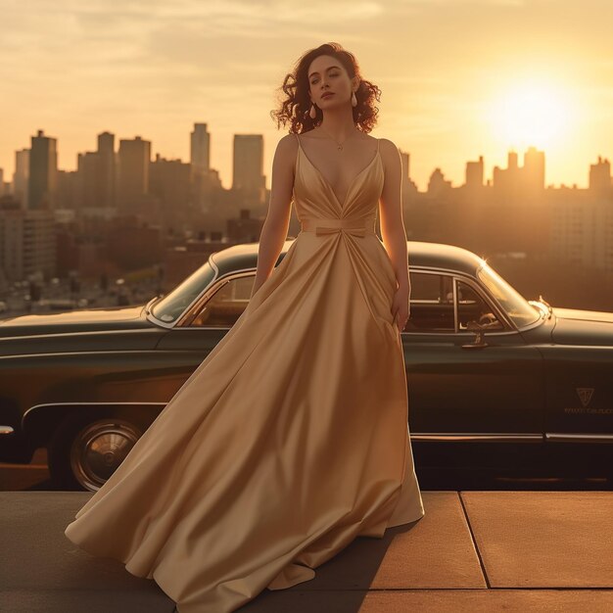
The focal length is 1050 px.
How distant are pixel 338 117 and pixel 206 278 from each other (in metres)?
1.96

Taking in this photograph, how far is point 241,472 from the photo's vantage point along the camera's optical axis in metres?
3.74

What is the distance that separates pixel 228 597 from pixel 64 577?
0.69m

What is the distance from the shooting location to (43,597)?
11.7ft

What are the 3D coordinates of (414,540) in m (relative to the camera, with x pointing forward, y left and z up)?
(4.08, -0.42, -0.91)

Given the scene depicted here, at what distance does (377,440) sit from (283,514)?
0.51 meters

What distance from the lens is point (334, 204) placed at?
13.2 feet

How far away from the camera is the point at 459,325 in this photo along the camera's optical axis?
589cm

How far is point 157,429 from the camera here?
155 inches

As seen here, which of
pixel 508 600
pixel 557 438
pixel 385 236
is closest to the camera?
pixel 508 600

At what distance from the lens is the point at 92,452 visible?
573 cm

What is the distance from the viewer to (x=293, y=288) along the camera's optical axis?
4.00 m

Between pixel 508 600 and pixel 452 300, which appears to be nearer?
pixel 508 600

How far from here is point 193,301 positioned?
19.2 ft

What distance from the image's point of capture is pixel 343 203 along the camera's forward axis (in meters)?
4.04

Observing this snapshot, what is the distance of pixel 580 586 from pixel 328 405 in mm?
1079

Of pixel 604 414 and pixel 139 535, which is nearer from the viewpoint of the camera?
pixel 139 535

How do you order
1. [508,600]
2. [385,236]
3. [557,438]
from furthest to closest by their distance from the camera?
[557,438]
[385,236]
[508,600]

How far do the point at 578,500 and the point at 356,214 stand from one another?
1.67m

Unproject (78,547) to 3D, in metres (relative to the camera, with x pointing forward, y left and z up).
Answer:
(4.06, 0.88, -0.93)

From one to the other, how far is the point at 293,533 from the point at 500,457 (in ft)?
7.68

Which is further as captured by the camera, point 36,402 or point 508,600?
point 36,402

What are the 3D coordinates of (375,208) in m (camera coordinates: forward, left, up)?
(4.09, -0.27, 0.38)
